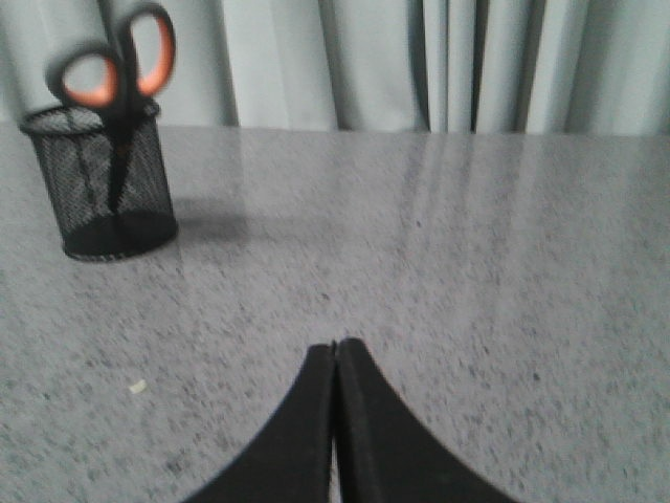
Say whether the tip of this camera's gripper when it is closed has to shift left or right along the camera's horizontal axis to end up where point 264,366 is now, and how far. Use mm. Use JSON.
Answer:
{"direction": "left", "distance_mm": 39}

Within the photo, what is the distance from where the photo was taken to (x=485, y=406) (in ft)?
0.775

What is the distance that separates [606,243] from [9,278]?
1.344 ft

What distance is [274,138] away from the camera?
0.607 metres

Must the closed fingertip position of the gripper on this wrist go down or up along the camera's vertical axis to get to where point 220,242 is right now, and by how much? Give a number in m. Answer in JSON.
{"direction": "up", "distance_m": 0.030}

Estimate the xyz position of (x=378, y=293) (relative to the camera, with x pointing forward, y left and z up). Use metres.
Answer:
(0.318, -0.024, -0.033)

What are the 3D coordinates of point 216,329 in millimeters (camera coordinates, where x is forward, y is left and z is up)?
(292, 70, -50)

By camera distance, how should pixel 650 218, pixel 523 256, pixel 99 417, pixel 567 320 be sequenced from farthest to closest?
1. pixel 650 218
2. pixel 523 256
3. pixel 567 320
4. pixel 99 417

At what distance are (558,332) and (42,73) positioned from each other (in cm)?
72.2

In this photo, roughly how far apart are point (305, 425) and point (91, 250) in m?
0.328

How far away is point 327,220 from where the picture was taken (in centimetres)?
41.2

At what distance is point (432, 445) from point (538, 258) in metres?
0.303

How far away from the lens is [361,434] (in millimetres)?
76

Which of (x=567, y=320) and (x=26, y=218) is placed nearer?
(x=567, y=320)

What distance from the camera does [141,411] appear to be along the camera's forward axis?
239 mm

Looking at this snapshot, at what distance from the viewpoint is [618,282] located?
12.68 inches

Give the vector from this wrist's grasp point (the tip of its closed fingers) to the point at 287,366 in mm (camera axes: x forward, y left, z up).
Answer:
(146, 27, -32)

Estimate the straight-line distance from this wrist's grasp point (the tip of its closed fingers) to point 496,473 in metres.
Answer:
0.124

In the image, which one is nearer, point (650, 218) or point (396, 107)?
point (650, 218)

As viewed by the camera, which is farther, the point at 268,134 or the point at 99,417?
the point at 268,134

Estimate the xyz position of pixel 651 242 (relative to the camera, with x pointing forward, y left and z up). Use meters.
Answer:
(0.365, -0.220, -0.001)

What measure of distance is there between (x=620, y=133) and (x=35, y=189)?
63.2 cm

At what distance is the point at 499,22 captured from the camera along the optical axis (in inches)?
22.72

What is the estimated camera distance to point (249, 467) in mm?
68

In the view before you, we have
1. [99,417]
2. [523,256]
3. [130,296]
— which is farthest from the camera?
[523,256]

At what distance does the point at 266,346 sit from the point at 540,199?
27.7 cm

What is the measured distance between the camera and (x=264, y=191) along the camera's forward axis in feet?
1.547
